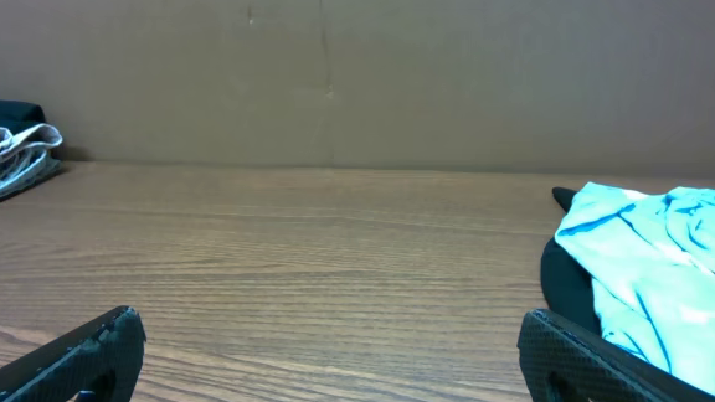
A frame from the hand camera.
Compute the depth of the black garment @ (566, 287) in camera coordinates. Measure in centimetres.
Estimated at 35.7 centimeters.
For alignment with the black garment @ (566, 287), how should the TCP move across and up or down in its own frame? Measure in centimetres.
It's 21.0 centimeters right and 16.3 centimeters down in the gripper's frame.
